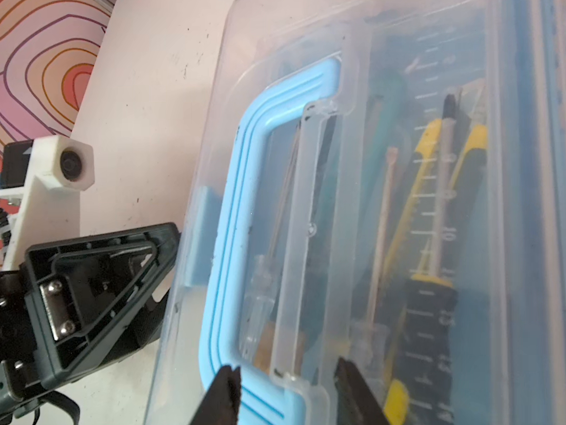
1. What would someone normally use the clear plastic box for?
Storing and carrying tools
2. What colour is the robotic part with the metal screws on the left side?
The part with the screws is black.
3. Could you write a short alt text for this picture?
A robot gripper hovers over a clear plastic case with tools inside, while another robotic arm part sits at the left.
4. Distance of the spot at pixel (328, 402) from the lens? Report lengths in centimetres.
Maybe 12.5 cm.
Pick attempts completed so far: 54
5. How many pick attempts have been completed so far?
54 pick attempts
